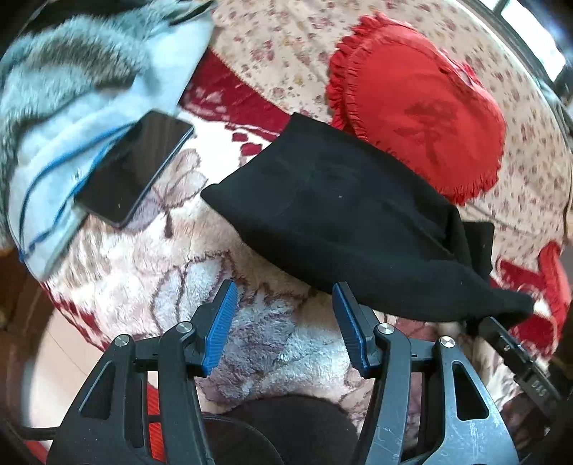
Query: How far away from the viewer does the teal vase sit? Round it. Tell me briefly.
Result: I can't answer that: there isn't a teal vase in the photo.
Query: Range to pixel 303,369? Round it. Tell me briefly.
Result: The camera is separated from pixel 303,369 by 16 cm.
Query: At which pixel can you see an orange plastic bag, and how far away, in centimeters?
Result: I don't see an orange plastic bag.
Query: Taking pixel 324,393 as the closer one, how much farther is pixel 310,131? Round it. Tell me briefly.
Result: With pixel 324,393 set to zero depth, pixel 310,131 sits at 14 cm.
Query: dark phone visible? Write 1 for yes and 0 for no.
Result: 1
